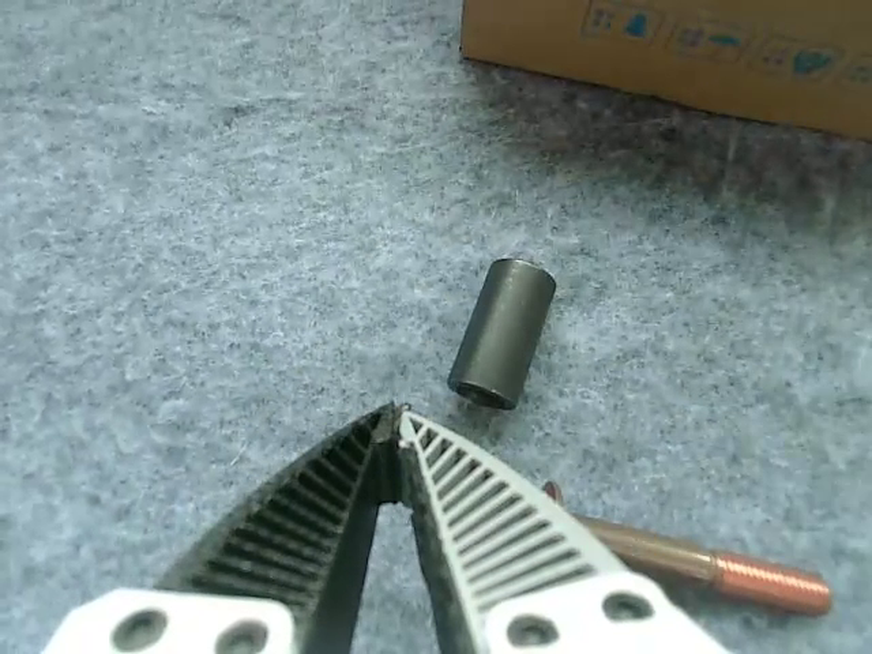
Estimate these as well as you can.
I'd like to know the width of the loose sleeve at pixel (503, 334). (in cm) 1.7 cm or so.
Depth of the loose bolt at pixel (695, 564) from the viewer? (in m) Estimated at 0.137 m.
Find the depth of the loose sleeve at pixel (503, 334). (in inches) I'd say 5.8 in.
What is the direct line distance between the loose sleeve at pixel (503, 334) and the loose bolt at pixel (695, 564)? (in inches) Just about 2.6 in.
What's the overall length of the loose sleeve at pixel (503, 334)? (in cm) Estimated 3.6 cm.
